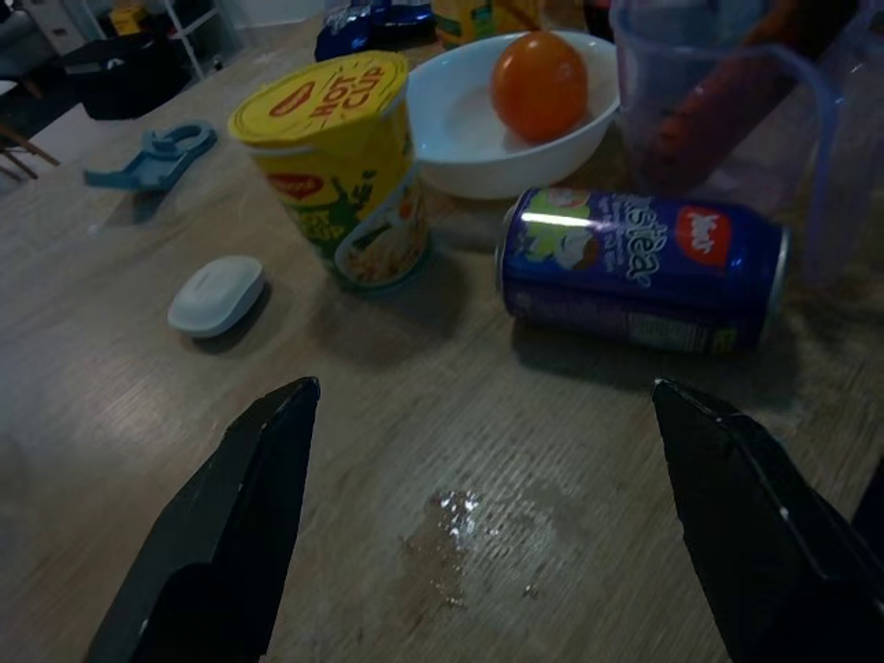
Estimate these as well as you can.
breadth of the can = 0.063 m
the can end-to-end length = 0.118 m
the can distance to camera = 0.229 m
